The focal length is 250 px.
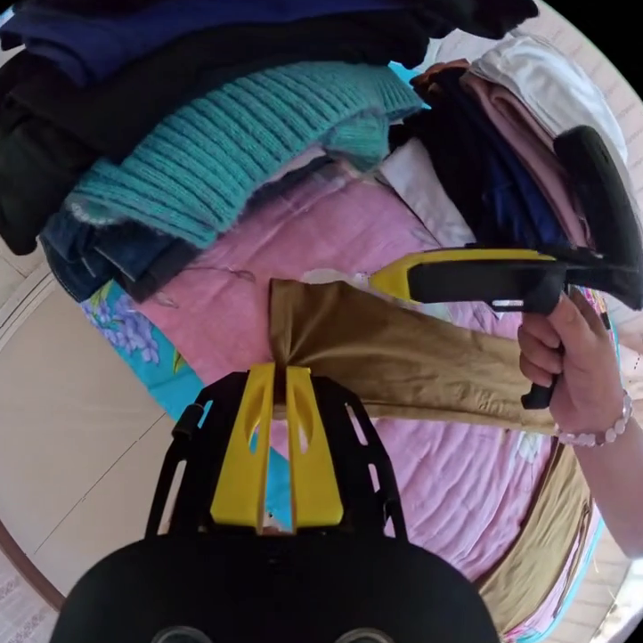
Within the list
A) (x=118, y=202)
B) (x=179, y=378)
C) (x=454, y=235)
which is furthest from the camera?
(x=454, y=235)

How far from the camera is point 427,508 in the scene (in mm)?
195

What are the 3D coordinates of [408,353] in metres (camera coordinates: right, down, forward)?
(0.076, 0.026, 0.213)

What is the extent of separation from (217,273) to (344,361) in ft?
0.409

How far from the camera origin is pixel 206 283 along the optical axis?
0.189 meters

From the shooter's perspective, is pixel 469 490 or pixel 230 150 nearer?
pixel 230 150

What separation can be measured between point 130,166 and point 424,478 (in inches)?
12.31

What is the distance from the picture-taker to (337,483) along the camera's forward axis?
0.063 meters

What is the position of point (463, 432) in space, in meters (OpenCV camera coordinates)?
(0.153, 0.108, 0.225)

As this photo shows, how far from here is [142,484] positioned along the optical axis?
1.685 ft

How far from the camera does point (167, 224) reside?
0.367 ft

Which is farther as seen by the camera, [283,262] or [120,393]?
[120,393]

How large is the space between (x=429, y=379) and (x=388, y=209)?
0.190 m

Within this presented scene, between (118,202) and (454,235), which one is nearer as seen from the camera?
(118,202)

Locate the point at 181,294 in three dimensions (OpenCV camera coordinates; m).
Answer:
(-0.111, -0.025, 0.181)

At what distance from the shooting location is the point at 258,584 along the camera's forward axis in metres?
0.031

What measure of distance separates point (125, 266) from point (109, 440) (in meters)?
0.738

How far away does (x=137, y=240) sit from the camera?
5.35 inches

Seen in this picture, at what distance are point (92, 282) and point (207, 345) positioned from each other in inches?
4.22

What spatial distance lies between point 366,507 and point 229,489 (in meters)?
0.039

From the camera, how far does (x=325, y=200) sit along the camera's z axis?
0.830 feet

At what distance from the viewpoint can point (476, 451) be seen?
0.743 ft

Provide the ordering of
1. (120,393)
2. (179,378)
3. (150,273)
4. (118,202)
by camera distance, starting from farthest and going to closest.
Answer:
(120,393), (179,378), (150,273), (118,202)
